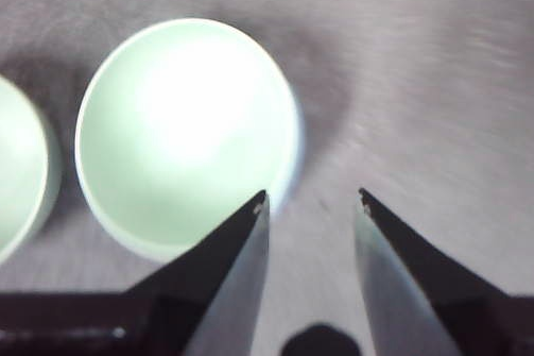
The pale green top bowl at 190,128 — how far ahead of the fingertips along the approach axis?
About 19.8 cm
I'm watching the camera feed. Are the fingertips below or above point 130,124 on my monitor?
Below
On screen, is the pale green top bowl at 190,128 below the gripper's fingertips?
No
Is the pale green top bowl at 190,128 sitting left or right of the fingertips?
Left
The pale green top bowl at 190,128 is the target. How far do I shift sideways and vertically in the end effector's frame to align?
Left 8.7 cm; down 6.3 cm
